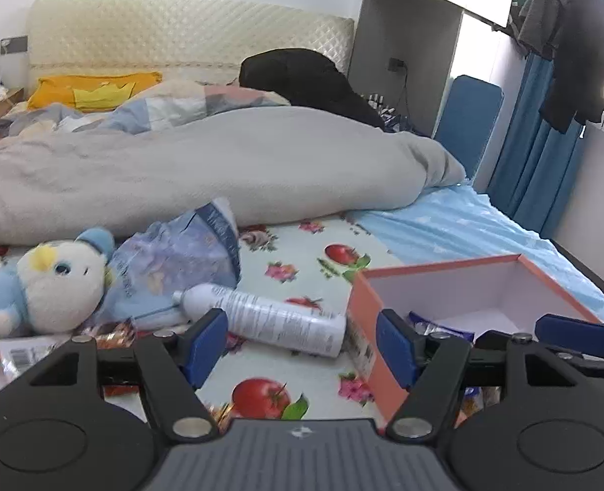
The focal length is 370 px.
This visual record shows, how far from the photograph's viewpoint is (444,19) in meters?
1.722

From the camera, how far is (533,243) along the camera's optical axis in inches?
35.14

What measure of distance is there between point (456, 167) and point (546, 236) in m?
1.587

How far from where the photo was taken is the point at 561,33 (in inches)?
42.11

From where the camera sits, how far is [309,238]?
72.7 cm

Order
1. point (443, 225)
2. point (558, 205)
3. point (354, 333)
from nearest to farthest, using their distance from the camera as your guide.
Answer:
point (354, 333) → point (443, 225) → point (558, 205)

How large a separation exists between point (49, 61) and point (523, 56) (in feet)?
9.183

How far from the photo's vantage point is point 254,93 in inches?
40.78

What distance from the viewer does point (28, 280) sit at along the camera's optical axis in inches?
13.84

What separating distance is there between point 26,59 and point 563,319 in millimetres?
2228

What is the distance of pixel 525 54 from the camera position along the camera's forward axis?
189.3 centimetres

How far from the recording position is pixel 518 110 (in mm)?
2110

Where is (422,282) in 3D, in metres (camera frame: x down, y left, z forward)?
(0.053, -0.172, 0.511)

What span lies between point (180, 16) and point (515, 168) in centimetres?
229.4

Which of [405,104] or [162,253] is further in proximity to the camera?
[405,104]

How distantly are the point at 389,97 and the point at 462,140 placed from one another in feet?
1.992

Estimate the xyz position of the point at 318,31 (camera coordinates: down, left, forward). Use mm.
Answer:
(-1195, -93, 1844)

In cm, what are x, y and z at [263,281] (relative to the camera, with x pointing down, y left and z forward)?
(5.7, 6.1, 59.1)

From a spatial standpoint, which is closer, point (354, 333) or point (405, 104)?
point (354, 333)

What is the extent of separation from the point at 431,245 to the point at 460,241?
93mm

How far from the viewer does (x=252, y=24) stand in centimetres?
170.0

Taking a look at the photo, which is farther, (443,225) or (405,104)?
(405,104)

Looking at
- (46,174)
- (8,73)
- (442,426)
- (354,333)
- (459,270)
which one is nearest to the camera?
(442,426)
